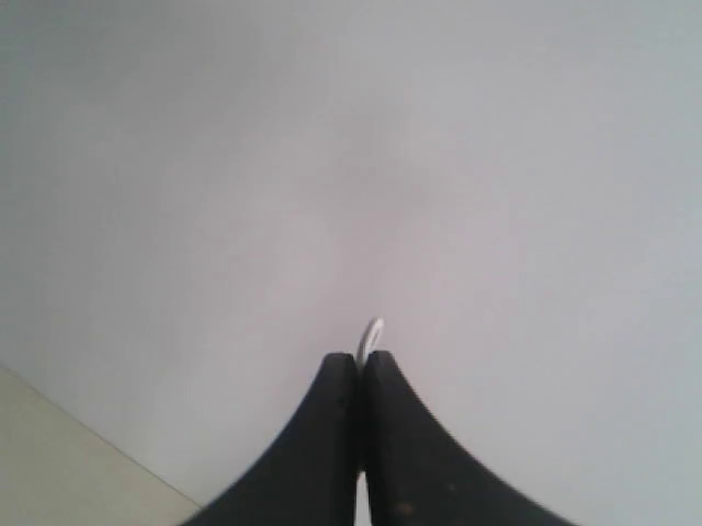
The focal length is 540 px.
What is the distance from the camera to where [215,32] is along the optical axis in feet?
1.994

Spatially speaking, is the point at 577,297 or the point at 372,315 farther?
the point at 372,315

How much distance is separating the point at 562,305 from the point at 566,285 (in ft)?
0.063

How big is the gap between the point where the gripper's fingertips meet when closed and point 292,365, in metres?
0.528

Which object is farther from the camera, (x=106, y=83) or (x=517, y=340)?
(x=106, y=83)

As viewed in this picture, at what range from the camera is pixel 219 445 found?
695 millimetres

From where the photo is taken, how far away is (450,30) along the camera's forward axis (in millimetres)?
511

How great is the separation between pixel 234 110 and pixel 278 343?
273 mm

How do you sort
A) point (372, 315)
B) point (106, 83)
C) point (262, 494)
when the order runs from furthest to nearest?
1. point (106, 83)
2. point (372, 315)
3. point (262, 494)

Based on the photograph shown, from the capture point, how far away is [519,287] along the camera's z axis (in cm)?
51.3

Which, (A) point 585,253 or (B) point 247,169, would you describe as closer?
(A) point 585,253

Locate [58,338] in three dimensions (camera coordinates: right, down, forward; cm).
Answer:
(-41.3, 13.8, 77.5)

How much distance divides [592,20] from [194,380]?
588 millimetres

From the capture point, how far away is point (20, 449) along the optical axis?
73.4cm

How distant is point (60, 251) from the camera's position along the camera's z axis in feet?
2.453

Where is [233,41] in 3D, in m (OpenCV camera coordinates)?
(-0.128, -0.221, 0.600)

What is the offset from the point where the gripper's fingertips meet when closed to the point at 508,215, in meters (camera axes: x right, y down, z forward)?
(0.147, -0.058, 0.387)

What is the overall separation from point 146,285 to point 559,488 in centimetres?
52.7

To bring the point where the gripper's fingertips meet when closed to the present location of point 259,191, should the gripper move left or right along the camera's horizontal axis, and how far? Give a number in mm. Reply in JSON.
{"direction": "left", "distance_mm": 103}

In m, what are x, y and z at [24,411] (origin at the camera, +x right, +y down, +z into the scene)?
(-0.469, 0.246, 0.788)

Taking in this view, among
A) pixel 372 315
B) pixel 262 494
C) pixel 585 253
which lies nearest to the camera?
pixel 262 494

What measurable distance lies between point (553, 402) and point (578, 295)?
10.9 centimetres

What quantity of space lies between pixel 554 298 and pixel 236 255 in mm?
351

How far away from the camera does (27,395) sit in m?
0.814

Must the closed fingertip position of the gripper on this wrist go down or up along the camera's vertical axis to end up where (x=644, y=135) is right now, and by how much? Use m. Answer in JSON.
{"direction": "up", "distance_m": 0.121}

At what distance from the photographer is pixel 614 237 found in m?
0.472

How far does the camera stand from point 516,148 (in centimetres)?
49.6
